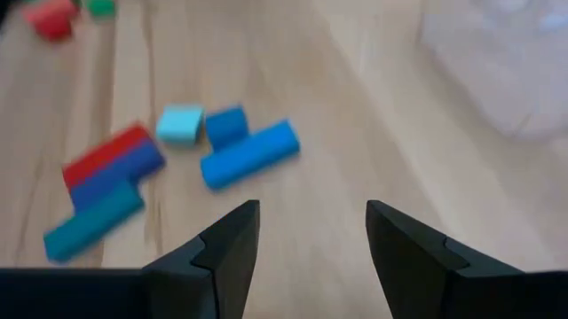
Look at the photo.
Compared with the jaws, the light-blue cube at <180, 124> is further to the left in the image.
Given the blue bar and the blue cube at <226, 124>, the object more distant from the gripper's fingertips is the blue cube.
